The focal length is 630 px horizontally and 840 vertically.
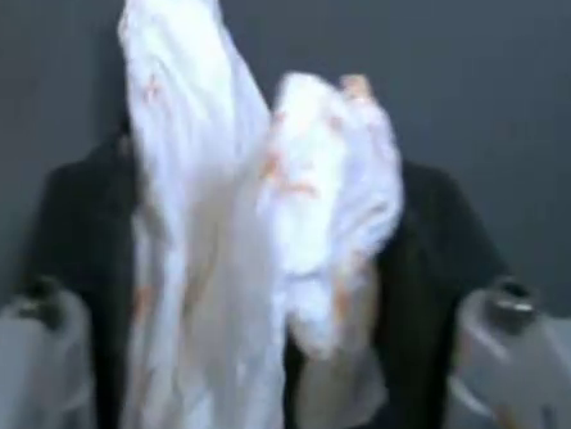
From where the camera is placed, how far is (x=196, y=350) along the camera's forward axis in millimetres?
100

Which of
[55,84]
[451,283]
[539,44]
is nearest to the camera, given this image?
[451,283]

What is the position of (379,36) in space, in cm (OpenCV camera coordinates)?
(2.2, -3.2, 15.4)

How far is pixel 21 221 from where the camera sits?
118 mm

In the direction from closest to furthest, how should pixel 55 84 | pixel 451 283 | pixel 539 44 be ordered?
pixel 451 283 < pixel 55 84 < pixel 539 44

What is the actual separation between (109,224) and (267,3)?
7.5cm

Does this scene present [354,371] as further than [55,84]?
No

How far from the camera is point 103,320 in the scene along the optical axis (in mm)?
85

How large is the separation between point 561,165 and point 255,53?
70mm

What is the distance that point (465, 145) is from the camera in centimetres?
14.6

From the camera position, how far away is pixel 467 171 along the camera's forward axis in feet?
0.47

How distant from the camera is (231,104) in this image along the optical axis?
10.9 cm

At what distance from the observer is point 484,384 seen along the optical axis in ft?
0.29

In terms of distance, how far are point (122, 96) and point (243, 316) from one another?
2.17 inches

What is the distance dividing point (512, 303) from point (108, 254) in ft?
0.18

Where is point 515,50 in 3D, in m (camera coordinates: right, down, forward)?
(0.055, -0.030, 0.160)

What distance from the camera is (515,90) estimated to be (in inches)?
6.11

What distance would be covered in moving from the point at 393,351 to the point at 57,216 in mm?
56

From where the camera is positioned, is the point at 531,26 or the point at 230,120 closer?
the point at 230,120

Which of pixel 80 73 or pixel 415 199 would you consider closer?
pixel 415 199

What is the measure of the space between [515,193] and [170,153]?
78 mm

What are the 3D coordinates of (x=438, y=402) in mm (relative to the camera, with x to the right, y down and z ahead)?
(22, 21, 97)

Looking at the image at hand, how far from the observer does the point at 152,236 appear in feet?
0.34
